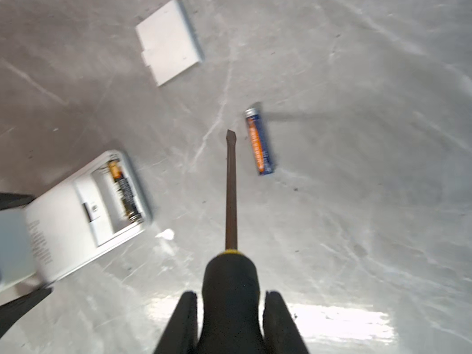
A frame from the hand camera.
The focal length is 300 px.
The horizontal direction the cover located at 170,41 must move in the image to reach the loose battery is right.
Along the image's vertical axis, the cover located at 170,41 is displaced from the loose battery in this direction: up.
